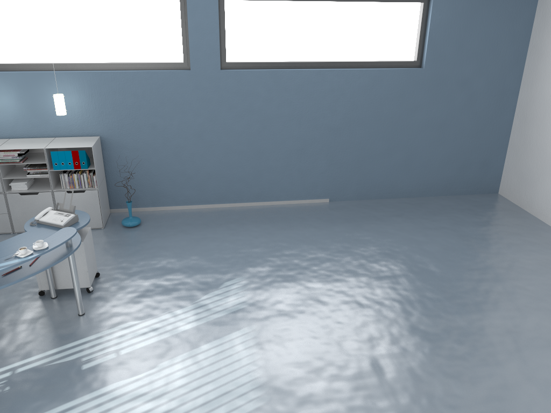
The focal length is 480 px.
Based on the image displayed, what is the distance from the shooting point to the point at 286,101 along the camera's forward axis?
6.73 meters

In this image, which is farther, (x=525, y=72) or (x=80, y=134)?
(x=525, y=72)

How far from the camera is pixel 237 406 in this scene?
363cm

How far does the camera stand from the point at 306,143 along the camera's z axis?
7.02m

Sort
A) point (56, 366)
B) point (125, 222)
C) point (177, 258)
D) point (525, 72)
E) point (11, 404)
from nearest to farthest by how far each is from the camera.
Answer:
point (11, 404), point (56, 366), point (177, 258), point (125, 222), point (525, 72)

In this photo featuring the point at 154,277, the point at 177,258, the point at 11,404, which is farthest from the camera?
the point at 177,258

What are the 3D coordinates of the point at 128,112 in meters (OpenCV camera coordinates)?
(-1.99, -1.27, 6.46)

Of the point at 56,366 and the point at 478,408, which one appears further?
the point at 56,366

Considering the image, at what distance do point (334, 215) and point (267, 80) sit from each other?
2.15 m

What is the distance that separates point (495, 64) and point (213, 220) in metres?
4.70

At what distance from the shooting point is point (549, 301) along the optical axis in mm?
4982

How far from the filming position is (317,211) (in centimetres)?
708

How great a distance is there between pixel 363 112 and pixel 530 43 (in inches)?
103

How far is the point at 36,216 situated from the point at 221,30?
3.33 m

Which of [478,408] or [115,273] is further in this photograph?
[115,273]

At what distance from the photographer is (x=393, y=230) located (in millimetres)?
6500

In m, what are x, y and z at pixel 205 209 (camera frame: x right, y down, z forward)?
(-1.04, 0.05, 7.10)

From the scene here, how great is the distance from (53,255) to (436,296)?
380cm

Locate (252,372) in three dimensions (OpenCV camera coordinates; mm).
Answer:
(-195, 1383, 3977)

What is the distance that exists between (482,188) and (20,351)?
6836 mm

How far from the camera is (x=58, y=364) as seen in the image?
4037 millimetres

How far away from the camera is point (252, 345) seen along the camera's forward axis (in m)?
4.29

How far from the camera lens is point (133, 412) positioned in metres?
3.57
